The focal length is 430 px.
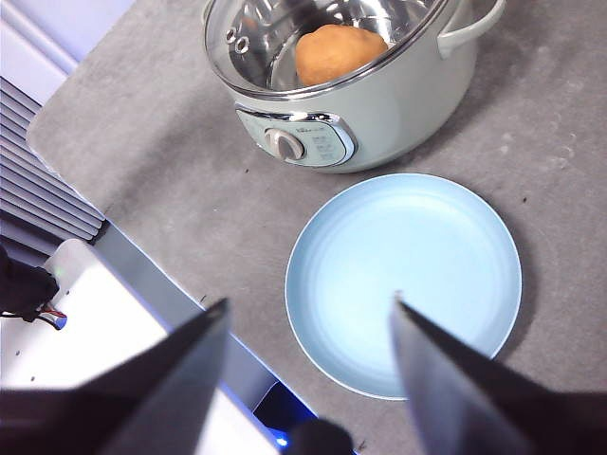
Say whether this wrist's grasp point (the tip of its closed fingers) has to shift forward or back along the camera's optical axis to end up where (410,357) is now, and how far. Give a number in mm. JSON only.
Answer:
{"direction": "back", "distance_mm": 22}

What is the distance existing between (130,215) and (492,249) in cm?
43.9

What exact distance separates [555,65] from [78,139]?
2.169 ft

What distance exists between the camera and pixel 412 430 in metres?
0.34

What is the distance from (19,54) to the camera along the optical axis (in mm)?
1311

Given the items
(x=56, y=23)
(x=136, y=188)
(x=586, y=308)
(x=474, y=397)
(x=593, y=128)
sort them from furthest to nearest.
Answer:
(x=56, y=23)
(x=136, y=188)
(x=593, y=128)
(x=586, y=308)
(x=474, y=397)

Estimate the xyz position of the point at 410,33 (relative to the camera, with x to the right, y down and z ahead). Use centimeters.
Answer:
(7.3, -14.3, 31.9)

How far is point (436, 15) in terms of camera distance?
320mm

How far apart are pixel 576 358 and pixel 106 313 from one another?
1.576ft

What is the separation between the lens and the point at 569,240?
1.137 feet

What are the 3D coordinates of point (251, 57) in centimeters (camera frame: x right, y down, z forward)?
(-6.1, -17.4, 44.1)

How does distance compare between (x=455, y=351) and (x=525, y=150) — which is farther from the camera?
(x=525, y=150)

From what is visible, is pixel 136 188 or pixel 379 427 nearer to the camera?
pixel 379 427

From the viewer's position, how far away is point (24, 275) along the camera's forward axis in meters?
0.51

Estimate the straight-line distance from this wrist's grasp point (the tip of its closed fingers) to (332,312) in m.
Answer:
0.27

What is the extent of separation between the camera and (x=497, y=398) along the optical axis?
0.08 m

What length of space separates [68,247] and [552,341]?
57.5 cm

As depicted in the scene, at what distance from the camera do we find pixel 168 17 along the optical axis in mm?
733

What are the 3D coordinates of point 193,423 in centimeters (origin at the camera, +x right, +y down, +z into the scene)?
(-2.8, 4.6, 10.0)

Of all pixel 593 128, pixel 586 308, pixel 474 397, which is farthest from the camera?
pixel 593 128

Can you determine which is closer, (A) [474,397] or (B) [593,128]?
(A) [474,397]

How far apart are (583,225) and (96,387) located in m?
0.37

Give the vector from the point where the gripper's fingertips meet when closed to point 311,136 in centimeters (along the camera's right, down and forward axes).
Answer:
(0.1, -10.4, 23.9)

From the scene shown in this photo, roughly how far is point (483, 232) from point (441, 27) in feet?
0.55

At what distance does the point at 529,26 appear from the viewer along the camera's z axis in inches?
17.51

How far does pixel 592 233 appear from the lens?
1.123 ft

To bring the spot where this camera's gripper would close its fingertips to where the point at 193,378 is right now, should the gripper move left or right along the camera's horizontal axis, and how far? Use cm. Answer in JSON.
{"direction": "left", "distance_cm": 2.7}
